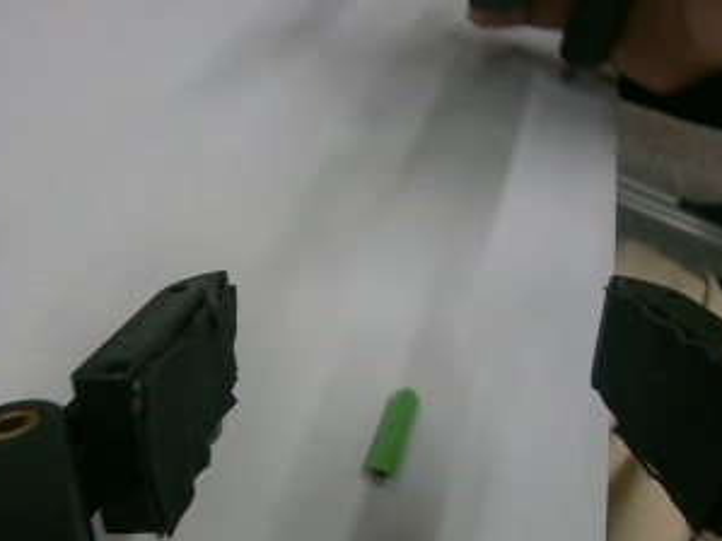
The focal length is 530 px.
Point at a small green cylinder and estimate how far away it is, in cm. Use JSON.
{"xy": [394, 433], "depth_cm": 14.3}
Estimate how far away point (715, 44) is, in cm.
21.8
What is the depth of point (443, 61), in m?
0.252
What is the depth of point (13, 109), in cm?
18.5
